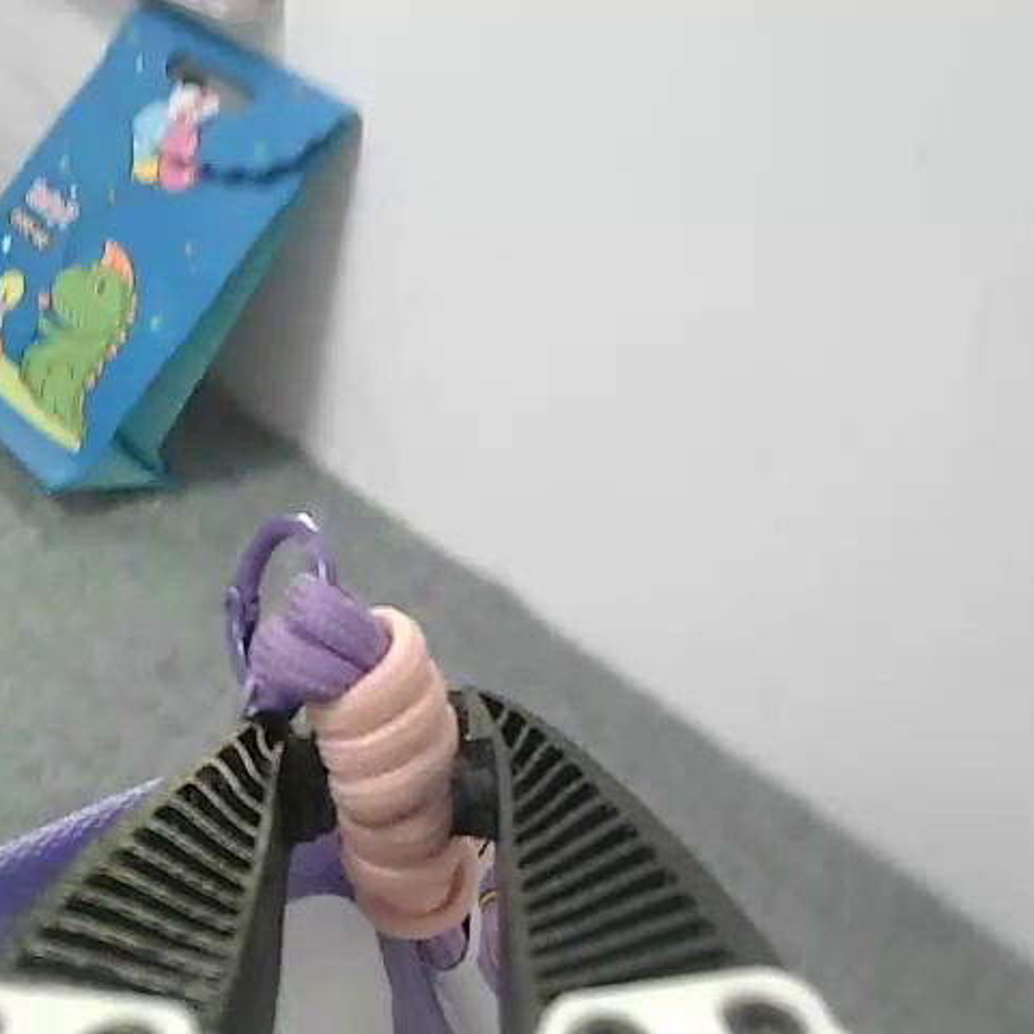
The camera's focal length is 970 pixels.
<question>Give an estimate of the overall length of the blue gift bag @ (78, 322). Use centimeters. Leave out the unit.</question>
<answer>27.1</answer>
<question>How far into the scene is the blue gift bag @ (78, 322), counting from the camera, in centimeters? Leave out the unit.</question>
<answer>57.3</answer>
